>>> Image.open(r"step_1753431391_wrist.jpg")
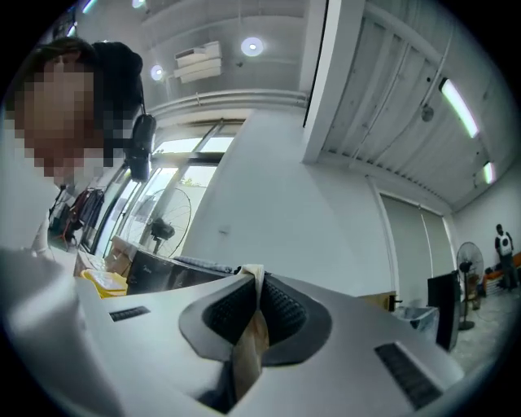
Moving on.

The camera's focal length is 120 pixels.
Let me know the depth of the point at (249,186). About 142.8 cm.
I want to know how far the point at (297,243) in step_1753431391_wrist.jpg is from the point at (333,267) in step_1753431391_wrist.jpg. About 42.1 cm.
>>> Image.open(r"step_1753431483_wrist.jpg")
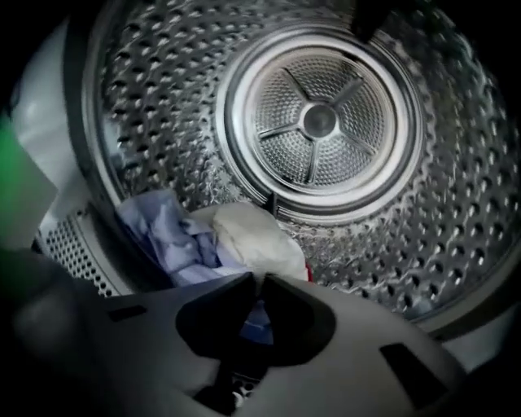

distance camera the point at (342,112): About 23.4 cm.
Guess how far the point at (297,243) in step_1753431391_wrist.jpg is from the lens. About 111.4 cm.
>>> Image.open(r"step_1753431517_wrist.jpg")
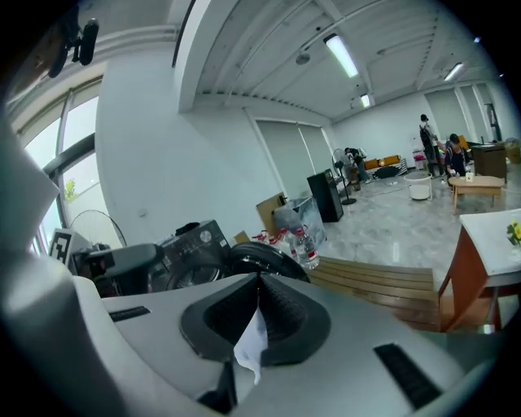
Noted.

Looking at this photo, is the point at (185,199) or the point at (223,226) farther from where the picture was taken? The point at (223,226).
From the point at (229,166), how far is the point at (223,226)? About 81.6 cm.
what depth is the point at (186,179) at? About 130.0 cm.
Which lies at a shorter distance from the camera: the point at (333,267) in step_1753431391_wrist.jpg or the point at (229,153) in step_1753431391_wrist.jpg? The point at (333,267) in step_1753431391_wrist.jpg.
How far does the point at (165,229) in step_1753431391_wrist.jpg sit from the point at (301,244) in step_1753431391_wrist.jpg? About 124.3 cm.
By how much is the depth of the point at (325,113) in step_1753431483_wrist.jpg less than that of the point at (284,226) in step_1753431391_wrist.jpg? 93.9 cm.
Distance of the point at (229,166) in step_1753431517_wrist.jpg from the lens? About 161.7 cm.
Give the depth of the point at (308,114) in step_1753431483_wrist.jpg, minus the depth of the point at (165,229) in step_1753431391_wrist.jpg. -65.6 cm.
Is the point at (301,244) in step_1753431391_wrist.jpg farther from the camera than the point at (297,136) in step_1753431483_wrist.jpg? Yep.
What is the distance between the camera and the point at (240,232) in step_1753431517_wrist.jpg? About 164.0 cm.
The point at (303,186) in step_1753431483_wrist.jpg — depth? About 36.5 cm.
